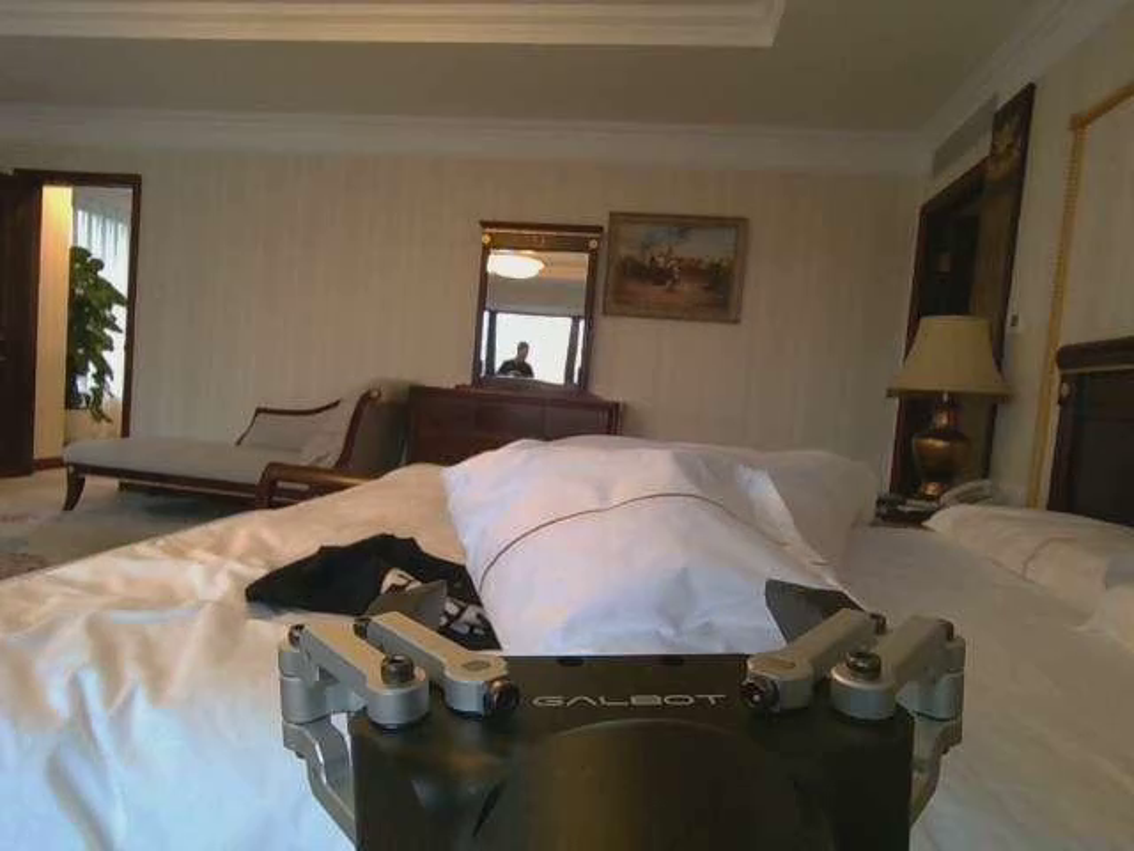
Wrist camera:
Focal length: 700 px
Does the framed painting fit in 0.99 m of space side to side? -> yes
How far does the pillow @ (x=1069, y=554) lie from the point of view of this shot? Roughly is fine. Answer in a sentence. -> Its depth is about 1.5 m.
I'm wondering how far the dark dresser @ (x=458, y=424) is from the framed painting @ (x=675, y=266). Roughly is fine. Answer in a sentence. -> That's roughly 1.5 m.
